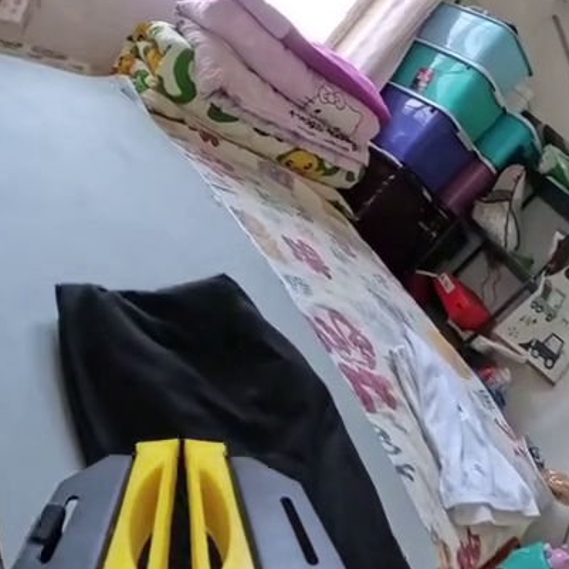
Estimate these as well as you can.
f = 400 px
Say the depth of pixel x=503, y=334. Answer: About 79 in
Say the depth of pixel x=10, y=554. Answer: About 5 in
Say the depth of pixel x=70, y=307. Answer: About 11 in
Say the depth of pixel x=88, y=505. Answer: About 3 in
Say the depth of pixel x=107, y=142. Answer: About 29 in
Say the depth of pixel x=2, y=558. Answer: About 5 in
